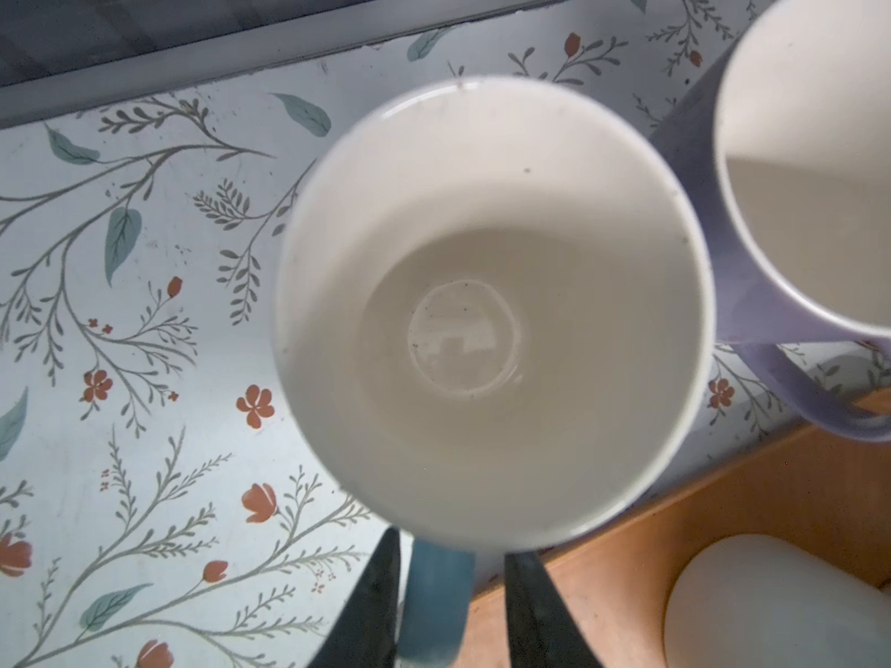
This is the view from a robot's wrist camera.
What direction should the gripper shift laterally to get closer to the orange tray @ 884,509?
Answer: right
Judging by the picture, is the gripper right of the mug @ 821,145 or left of it?
Answer: left
in the picture, is the orange tray @ 884,509 down or up relative to the mug @ 821,145?
Answer: down
